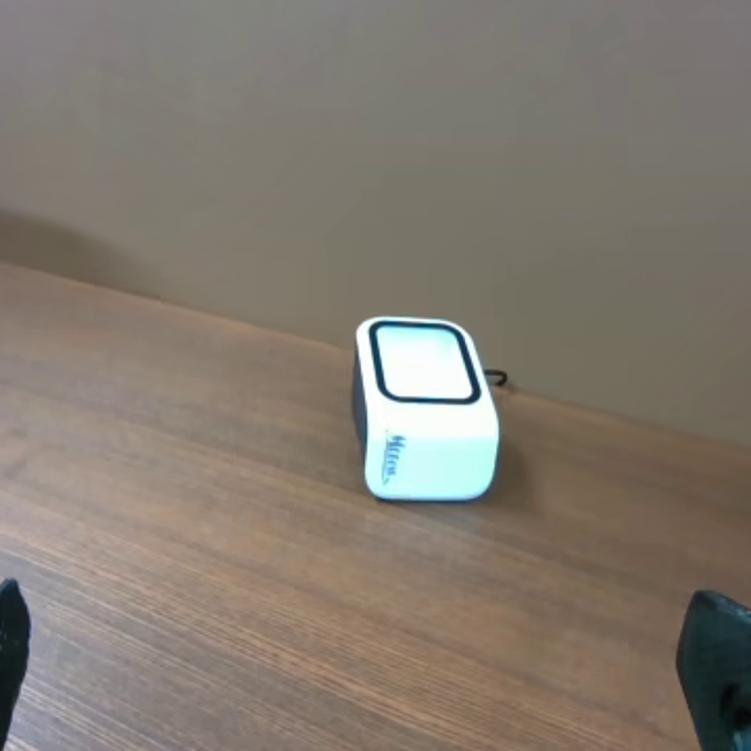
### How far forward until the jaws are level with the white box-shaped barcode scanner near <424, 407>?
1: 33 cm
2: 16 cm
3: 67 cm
1

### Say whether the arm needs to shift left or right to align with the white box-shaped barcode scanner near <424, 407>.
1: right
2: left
1

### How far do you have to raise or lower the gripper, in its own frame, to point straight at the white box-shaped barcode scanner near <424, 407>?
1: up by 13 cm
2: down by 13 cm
2

